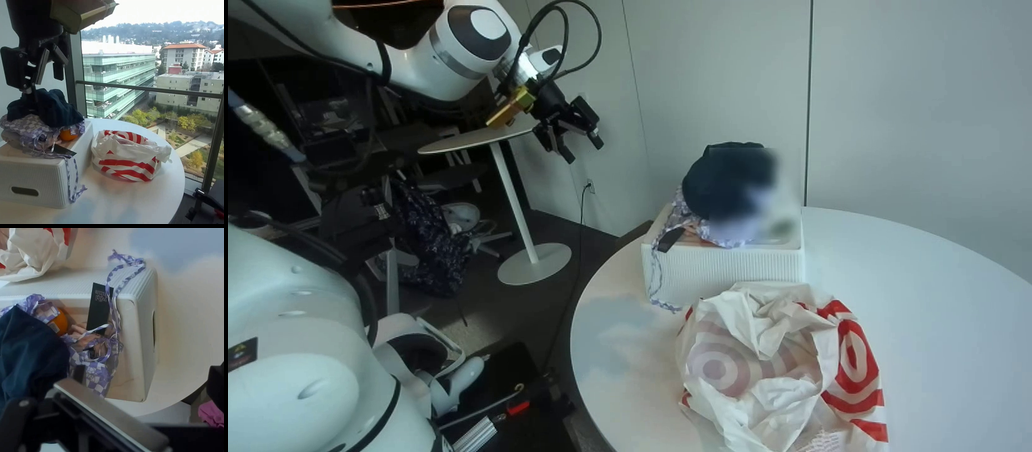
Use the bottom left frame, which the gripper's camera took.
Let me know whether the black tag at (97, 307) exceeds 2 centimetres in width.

yep

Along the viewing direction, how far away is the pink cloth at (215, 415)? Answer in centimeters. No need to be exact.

about 124 centimetres

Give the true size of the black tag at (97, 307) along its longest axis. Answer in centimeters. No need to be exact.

about 8 centimetres

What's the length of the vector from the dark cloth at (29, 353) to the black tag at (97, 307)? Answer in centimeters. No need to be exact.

about 15 centimetres

